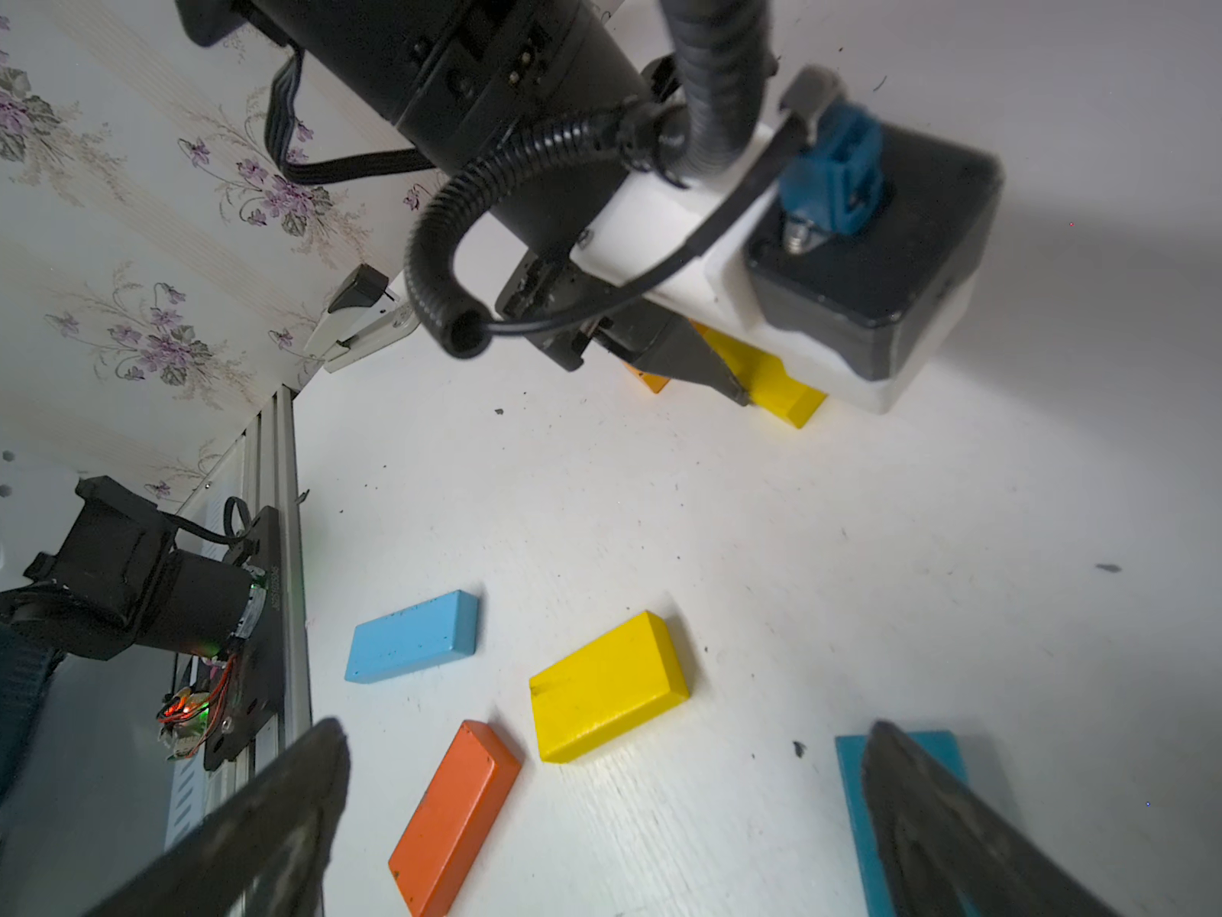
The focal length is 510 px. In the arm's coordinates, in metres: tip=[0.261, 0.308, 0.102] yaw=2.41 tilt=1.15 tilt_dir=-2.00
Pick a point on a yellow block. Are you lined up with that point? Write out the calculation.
Yellow block: pixel (616, 682)
Going straight down, the gripper lands at: (764, 783)
Gap right in the image ≈ -0.045 m
Gap up in the image ≈ 0.031 m
Image right, in the arm's axes = (cos(yaw), sin(yaw)) = (cos(2.41), sin(2.41)) = (-0.744, 0.668)
Image up, in the arm's axes = (-sin(yaw), cos(yaw)) = (-0.668, -0.744)
Move = gap right × image right + gap up × image up = -0.045 × (-0.744, 0.668) + 0.031 × (-0.668, -0.744) = (0.013, -0.053) m
Goal = tip + move = (0.261, 0.308) + (0.013, -0.053) = (0.274, 0.255) m
Length of the move = √(0.013² + (-0.053)²) = 0.055 m
Lined up (within 0.02 m)? 0.055 ≥ 0.02, so no
